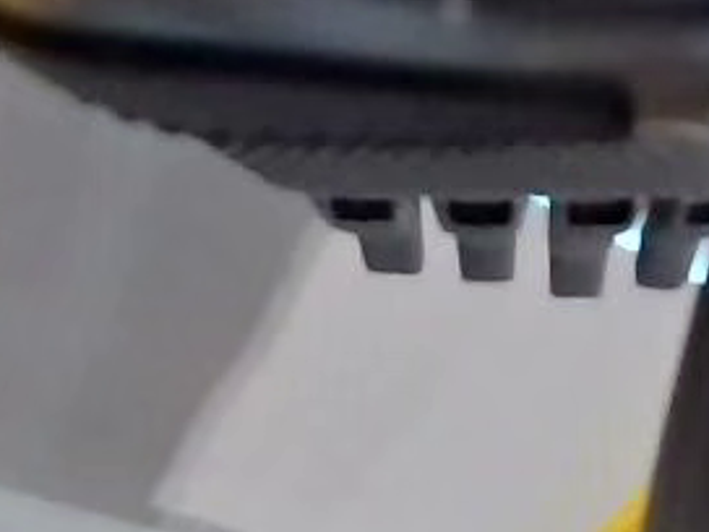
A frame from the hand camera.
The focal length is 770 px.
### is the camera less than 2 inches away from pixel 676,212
No

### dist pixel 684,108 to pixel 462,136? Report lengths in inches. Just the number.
0.6

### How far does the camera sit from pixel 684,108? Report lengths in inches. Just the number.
2.1

